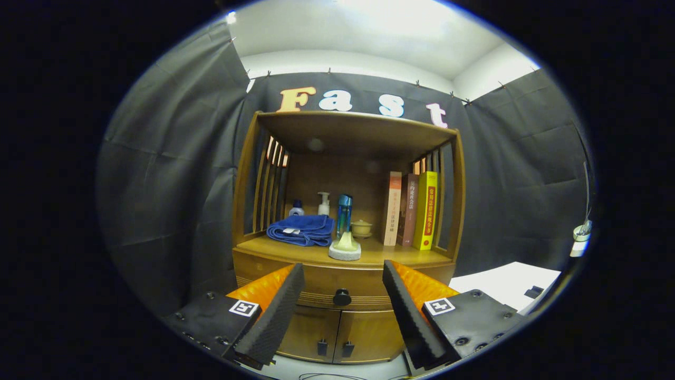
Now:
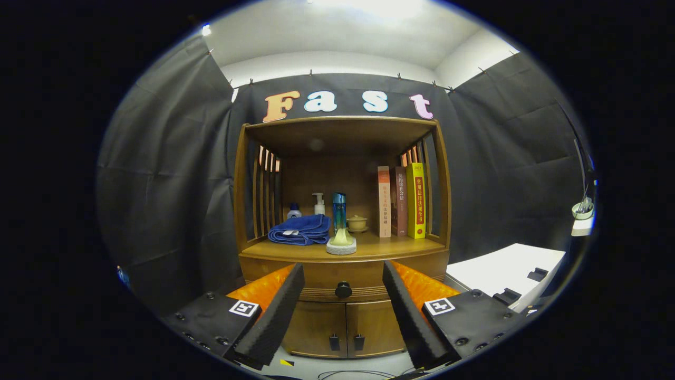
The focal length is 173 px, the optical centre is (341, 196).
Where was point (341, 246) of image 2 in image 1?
[345, 251]
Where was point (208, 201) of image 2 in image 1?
[208, 189]
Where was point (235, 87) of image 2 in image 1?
[252, 78]
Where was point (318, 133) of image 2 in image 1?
[331, 130]
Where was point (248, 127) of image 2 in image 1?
[260, 115]
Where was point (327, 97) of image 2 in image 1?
[343, 97]
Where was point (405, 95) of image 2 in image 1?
[421, 102]
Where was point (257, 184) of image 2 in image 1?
[262, 176]
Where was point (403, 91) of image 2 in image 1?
[420, 99]
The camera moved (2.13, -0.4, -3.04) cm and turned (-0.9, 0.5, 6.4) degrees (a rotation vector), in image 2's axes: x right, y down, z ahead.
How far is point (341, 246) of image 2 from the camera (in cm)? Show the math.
In image 1: (345, 251)
Lens distortion: too large to triangulate
Estimated depth ≈ 42.0 cm
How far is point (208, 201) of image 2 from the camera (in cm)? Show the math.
In image 1: (208, 189)
Lens distortion: too large to triangulate
Estimated depth ≈ 87.7 cm
